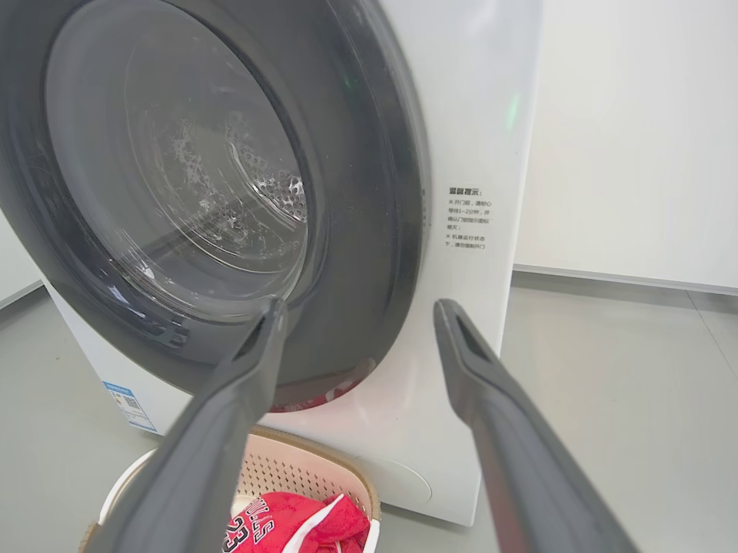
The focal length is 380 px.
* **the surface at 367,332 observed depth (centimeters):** 28.5
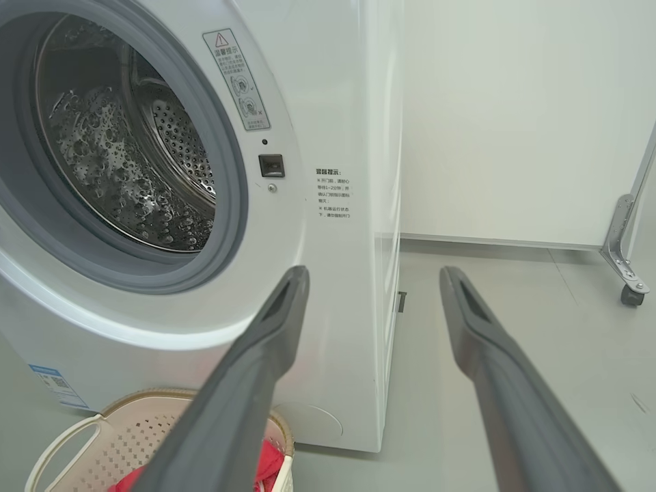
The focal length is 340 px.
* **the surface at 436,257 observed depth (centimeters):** 97.5
